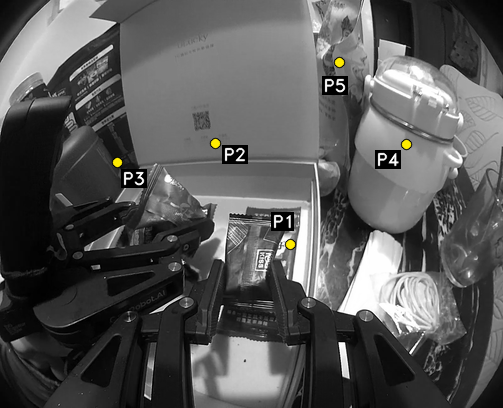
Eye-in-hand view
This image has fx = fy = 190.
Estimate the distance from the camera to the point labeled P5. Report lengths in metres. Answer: About 0.106 m.
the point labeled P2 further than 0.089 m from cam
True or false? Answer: True.
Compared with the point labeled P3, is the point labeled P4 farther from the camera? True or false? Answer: False.
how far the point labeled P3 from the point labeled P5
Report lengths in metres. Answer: About 0.307 m.
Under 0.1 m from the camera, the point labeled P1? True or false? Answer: False.
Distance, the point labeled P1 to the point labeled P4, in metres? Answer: About 0.131 m.
